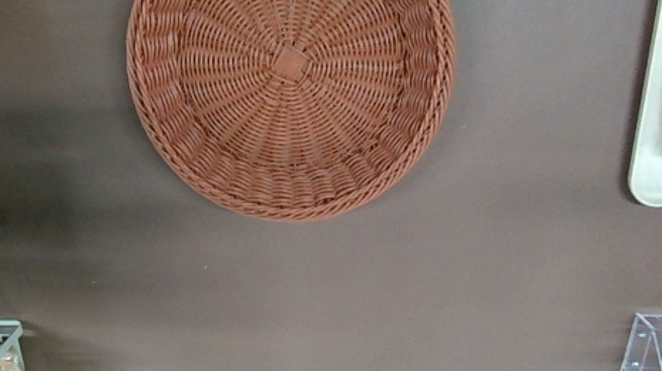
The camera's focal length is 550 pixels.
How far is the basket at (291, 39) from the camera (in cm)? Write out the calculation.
Actual size ≈ 29.0 cm
Edges: (127, 51), (453, 51)
Size in the image = 453 − 127 = 326 px
Depth = focal length × actual size / size in the image = 550 × 29.0 / 326 = 48.9 cm
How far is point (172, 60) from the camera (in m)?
0.529
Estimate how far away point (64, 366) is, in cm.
68.8
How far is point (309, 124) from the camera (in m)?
0.550
